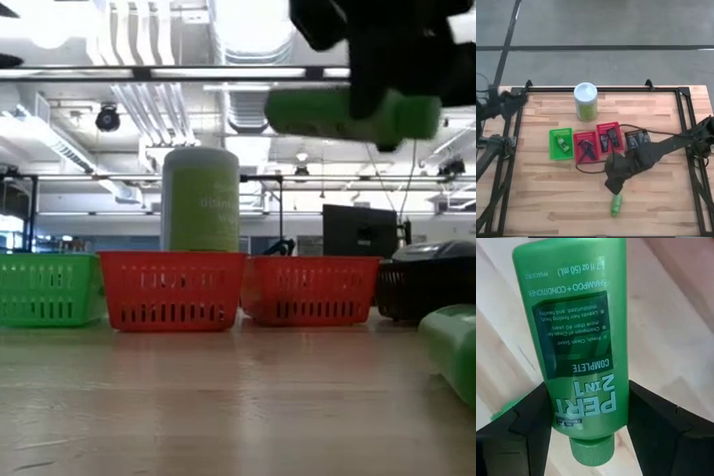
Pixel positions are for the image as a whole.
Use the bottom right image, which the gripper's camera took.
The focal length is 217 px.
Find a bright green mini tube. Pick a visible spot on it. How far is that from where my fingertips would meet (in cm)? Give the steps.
Where the fingertips would meet: at (592, 392), depth ≈ 10.9 cm
Bright green mini tube: at (573, 337), depth ≈ 7.5 cm
Ahead = object depth − fingertip depth = 7.5 − 10.9 = -3.4 cm
Right of the fingertips ≈ -1.0 cm
Down from the fingertips ≈ -2.5 cm
Distance = √(ahead² + right² + down²) = √((-3.4)² + (-1.0)² + (-2.5)²) = 4.3 cm
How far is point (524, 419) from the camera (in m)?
0.07
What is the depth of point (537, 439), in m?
0.07
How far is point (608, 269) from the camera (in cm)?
6.8
